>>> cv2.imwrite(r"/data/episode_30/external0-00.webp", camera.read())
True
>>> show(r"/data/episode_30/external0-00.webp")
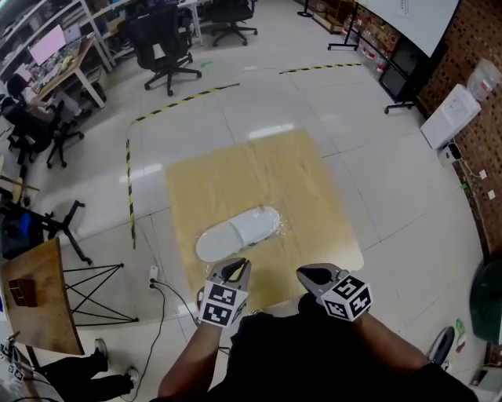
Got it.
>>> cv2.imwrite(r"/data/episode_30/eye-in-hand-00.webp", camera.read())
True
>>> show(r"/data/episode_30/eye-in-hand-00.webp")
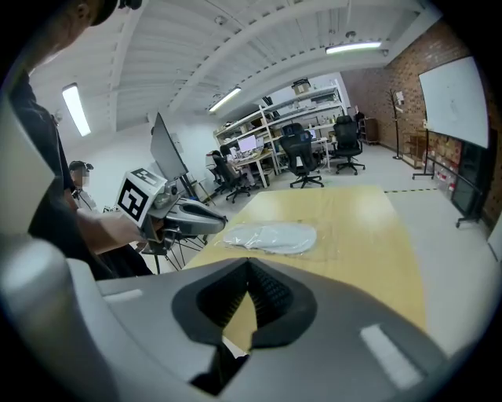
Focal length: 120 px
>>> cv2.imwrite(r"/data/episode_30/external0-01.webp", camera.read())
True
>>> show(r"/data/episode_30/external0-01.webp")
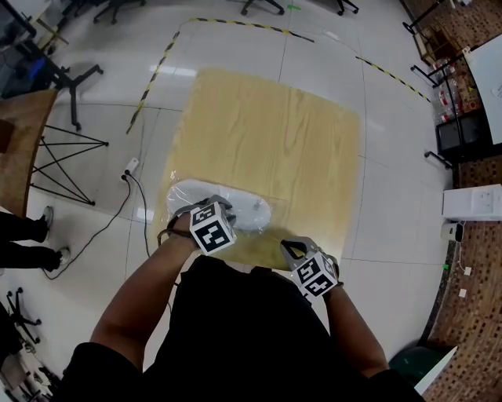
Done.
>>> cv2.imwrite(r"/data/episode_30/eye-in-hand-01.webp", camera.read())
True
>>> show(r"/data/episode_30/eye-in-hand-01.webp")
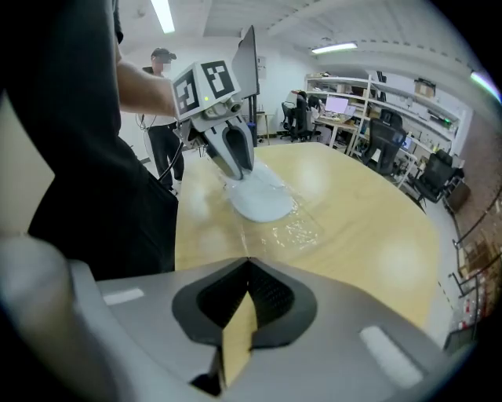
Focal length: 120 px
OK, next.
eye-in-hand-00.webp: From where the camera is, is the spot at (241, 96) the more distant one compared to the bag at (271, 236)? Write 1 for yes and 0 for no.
1
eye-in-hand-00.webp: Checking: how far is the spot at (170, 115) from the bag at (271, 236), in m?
3.87
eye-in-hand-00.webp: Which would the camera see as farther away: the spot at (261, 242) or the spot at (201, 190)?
spot at (201, 190)
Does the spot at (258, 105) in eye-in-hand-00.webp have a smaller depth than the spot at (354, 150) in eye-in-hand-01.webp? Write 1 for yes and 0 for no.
0
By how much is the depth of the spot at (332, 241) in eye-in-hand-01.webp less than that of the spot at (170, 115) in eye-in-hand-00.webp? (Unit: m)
2.32
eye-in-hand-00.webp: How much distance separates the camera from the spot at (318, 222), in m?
0.33
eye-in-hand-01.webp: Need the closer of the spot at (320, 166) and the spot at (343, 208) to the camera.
spot at (343, 208)
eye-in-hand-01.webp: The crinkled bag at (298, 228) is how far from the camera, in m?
0.16
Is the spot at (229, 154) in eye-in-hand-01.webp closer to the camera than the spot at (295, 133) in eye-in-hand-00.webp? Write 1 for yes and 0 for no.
1
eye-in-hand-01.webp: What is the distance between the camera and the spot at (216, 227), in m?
0.17
